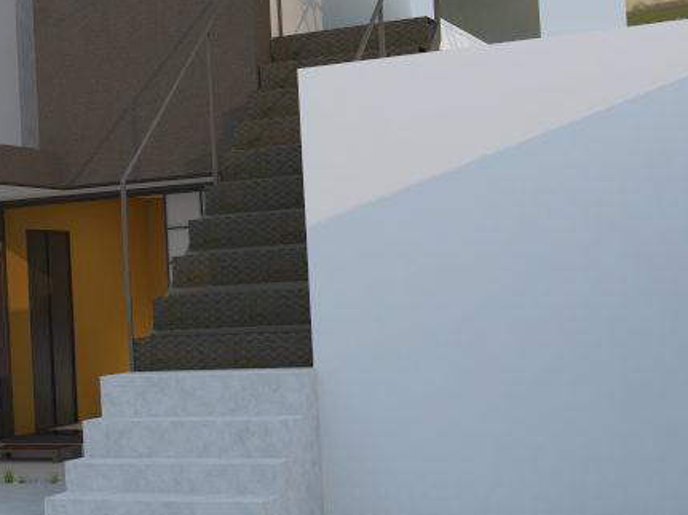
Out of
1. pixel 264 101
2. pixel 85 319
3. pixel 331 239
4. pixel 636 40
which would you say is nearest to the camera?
pixel 636 40

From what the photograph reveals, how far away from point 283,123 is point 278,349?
2.08m

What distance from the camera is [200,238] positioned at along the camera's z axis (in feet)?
27.3

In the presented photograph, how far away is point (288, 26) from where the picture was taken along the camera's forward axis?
33.2ft

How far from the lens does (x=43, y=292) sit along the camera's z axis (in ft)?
39.0

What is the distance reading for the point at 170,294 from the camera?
8.08m

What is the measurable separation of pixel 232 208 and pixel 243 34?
5.23 ft

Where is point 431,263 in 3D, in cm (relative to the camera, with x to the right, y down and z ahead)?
(42, 3, 687)

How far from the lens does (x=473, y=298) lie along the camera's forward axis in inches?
268

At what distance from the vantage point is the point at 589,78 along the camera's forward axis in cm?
662

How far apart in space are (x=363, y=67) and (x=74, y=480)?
2.50 metres

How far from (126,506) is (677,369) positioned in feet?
8.50

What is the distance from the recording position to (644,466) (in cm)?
653

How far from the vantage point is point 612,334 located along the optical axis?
658 centimetres

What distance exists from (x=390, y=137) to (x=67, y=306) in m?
6.01

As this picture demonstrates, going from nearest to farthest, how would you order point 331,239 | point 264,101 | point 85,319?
point 331,239 → point 264,101 → point 85,319

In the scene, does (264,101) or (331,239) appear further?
(264,101)

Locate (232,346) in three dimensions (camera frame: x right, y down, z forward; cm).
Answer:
(-59, 47, 743)

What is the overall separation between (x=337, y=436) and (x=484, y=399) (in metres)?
0.77

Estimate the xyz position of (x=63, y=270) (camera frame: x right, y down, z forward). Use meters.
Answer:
(-2.46, 0.11, 12.21)

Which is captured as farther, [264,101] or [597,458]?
[264,101]

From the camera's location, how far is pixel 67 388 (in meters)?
12.2
